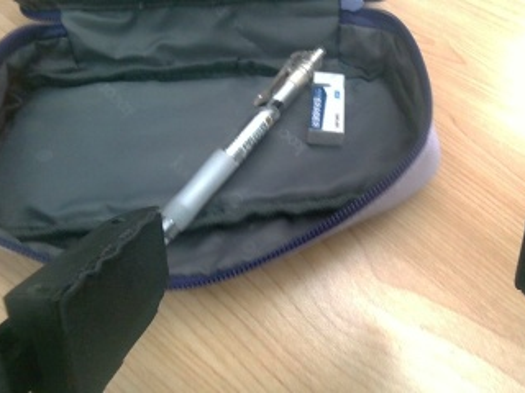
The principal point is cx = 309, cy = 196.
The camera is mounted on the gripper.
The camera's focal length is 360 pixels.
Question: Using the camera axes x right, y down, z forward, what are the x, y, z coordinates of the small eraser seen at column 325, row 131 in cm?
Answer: (0.8, -3.2, 17.5)

